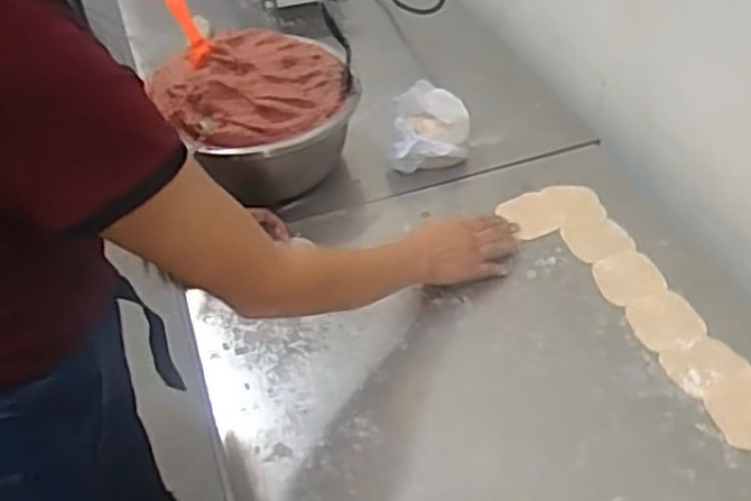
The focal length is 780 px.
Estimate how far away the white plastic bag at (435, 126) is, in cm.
107.5
